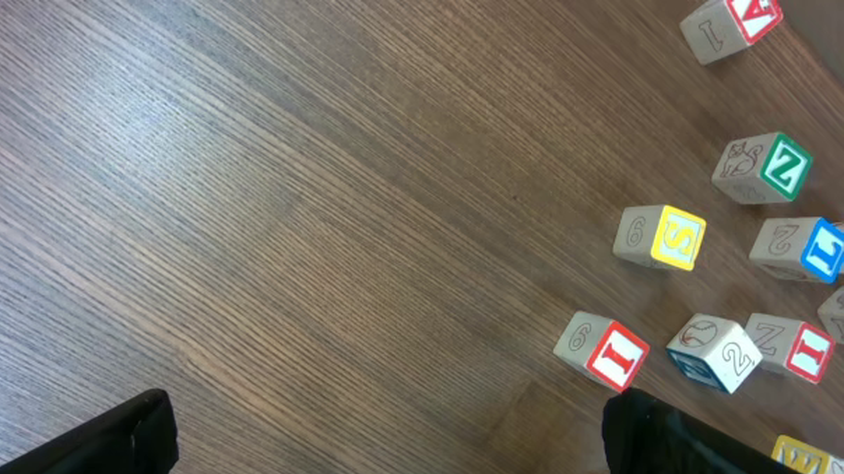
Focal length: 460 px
* **left/right shift for the cube at (711, 350):** 17.7 centimetres to the right
* **jaw tips to the cube at (711, 350) forward along the gripper's pointing direction:** 13.3 centimetres
